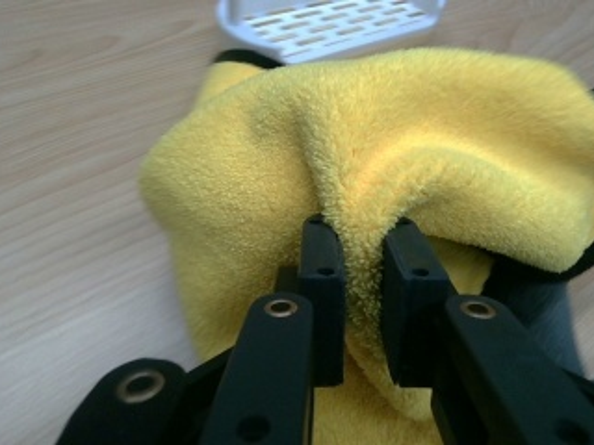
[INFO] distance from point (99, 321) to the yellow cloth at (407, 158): 12.4 cm
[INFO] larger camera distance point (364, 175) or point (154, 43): point (154, 43)
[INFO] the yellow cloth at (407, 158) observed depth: 10.1 cm
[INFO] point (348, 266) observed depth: 9.5 cm
